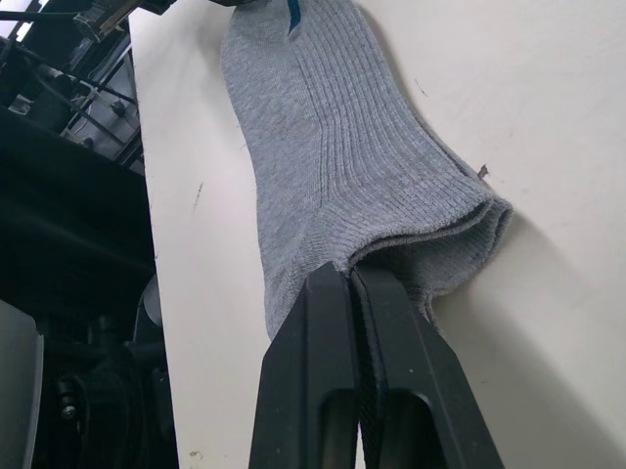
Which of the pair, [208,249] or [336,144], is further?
[208,249]

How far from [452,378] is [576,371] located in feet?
0.180

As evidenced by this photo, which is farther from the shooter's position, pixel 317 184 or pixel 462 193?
pixel 317 184

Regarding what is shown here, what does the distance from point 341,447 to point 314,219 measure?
8.0 centimetres

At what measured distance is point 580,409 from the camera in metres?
0.091

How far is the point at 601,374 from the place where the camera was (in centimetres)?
9.1

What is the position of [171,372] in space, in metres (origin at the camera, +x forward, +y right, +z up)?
(0.178, -0.067, -0.066)

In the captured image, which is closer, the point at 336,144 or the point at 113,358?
the point at 336,144

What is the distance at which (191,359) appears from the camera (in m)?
0.173

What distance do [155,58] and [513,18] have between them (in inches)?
11.38

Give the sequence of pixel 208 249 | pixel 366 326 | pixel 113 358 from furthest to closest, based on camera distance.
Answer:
pixel 113 358 → pixel 208 249 → pixel 366 326

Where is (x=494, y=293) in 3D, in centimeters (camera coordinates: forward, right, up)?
(10.7, 5.1, -1.7)

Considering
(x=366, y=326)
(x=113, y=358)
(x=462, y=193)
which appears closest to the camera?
(x=366, y=326)

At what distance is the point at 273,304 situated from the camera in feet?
0.435

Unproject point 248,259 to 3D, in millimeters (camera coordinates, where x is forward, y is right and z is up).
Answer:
(172, -29, -12)

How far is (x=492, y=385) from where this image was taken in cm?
10.2

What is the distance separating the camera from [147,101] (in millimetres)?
303

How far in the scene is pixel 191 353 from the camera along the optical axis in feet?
0.572

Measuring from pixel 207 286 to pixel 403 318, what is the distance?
13.3cm

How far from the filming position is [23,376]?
0.696ft

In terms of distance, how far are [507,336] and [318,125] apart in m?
0.103

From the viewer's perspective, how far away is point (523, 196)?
11.1cm

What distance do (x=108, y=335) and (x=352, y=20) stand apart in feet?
1.823
